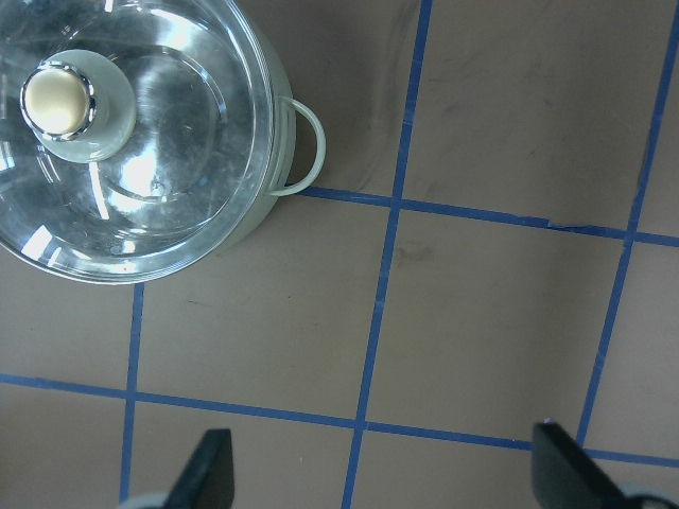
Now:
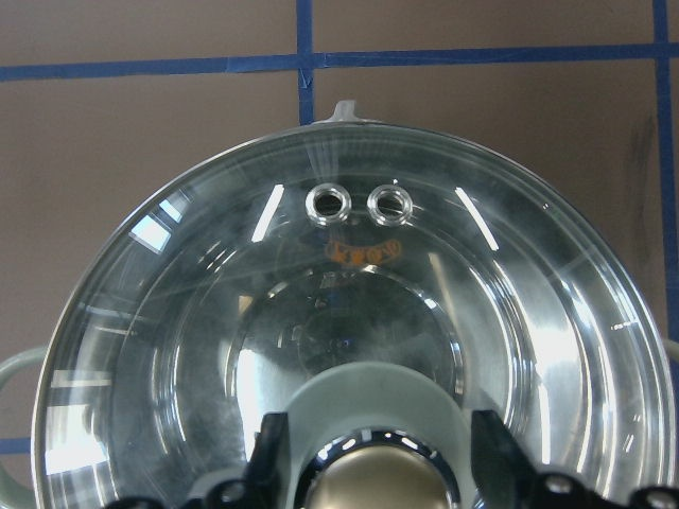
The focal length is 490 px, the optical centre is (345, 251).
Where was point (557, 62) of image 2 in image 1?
out of view
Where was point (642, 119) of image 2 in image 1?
out of view
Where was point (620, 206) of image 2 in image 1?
[380, 56]
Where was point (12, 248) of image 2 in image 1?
out of view
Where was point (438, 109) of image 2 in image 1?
out of view
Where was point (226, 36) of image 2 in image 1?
out of view
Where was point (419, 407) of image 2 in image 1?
[106, 76]
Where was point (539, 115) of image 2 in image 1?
out of view
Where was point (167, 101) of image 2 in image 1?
out of view
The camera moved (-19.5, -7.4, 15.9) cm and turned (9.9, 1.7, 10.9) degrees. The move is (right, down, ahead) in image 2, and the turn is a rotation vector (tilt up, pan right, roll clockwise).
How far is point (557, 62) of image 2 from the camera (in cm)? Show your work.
Same point in image 1: out of view, so can't triangulate
Depth ≈ 32.9 cm
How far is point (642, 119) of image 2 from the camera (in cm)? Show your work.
Same point in image 1: out of view, so can't triangulate
Depth ≈ 33.2 cm
